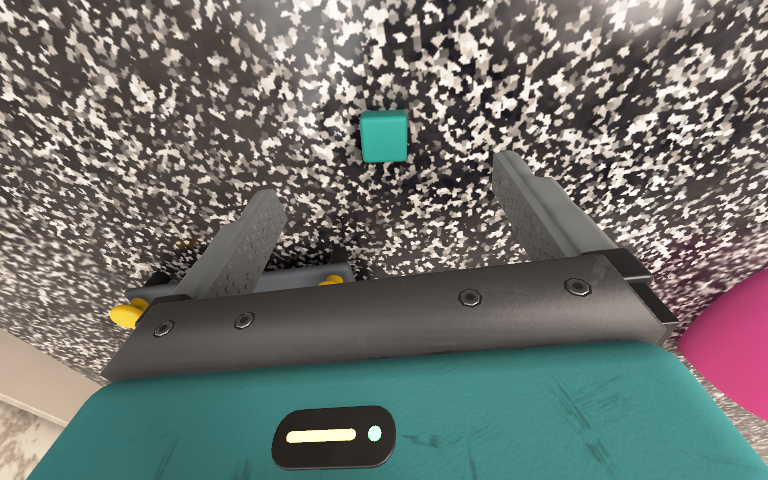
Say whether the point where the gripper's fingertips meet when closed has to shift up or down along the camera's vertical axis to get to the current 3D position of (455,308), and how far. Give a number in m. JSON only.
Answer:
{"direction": "down", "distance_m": 0.041}

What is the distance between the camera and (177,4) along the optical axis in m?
0.159

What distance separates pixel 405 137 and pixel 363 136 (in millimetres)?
27

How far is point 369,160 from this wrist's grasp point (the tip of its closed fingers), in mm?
53

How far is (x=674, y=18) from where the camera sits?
158 mm

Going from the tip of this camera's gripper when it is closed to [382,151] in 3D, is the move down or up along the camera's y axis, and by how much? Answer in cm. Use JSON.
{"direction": "up", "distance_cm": 3.2}

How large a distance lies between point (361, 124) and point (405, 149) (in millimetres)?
32

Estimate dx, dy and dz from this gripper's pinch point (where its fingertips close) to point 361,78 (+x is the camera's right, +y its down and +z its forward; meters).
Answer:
(-0.013, -0.074, 0.029)

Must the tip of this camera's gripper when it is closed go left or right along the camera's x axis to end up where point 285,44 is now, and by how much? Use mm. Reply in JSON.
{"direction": "left", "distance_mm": 57}

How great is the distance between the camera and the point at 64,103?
0.631ft

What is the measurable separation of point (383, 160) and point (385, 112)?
0.097ft

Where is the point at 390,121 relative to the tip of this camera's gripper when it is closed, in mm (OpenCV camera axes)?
(5, -46, 28)

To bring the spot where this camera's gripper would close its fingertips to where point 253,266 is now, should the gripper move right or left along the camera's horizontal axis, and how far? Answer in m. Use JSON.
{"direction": "left", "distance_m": 0.055}

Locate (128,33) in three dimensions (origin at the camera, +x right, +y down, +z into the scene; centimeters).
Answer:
(-14.8, -12.0, 16.7)

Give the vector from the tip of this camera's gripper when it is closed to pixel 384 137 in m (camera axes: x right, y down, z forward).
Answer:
(0.001, -0.039, 0.034)

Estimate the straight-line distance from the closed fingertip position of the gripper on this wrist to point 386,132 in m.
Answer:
0.052

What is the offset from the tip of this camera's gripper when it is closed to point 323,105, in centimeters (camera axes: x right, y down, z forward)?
(-3.9, -6.2, 4.0)

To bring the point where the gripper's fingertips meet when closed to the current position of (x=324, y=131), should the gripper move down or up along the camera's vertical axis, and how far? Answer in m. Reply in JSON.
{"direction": "up", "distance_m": 0.049}

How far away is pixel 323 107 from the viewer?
0.191 meters

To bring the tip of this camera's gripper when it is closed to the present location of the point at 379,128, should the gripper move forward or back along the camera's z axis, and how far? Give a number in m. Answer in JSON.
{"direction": "forward", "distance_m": 0.031}
